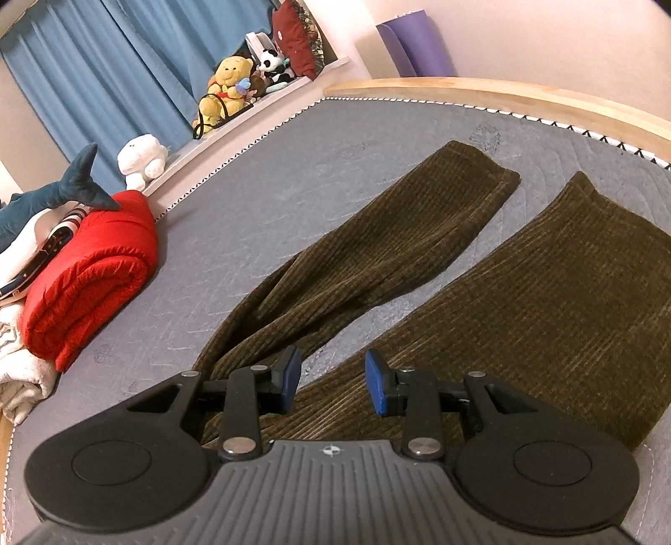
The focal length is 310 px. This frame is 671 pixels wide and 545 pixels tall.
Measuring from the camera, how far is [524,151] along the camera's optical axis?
386mm

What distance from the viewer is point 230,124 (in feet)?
3.508

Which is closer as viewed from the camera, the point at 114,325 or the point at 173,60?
the point at 114,325

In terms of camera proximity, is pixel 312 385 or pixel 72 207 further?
pixel 72 207

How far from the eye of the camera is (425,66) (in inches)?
33.09

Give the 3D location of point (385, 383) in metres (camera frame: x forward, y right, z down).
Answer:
(0.097, 0.016, 0.032)

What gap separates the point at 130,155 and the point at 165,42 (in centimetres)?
86.1

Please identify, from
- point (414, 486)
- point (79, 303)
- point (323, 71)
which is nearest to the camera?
point (414, 486)

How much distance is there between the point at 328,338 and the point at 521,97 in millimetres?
537

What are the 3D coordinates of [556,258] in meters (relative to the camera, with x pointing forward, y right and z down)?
(0.244, 0.213, -0.025)

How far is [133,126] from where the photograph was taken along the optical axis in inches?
53.59

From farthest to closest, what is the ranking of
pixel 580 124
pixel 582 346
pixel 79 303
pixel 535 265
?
pixel 79 303 > pixel 580 124 > pixel 535 265 > pixel 582 346

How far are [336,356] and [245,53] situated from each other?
1.624m

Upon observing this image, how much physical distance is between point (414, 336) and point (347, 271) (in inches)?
4.85

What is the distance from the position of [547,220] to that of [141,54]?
6.488ft

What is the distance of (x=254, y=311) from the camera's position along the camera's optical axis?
0.364 meters

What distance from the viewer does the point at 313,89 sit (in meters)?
1.110

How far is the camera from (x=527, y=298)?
24.0 cm

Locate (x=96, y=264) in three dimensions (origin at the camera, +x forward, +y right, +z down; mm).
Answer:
(629, -601, -51)

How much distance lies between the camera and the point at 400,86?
27.89 inches

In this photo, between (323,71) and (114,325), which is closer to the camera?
(114,325)

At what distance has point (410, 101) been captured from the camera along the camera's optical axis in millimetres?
710

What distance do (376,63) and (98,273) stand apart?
4.228ft
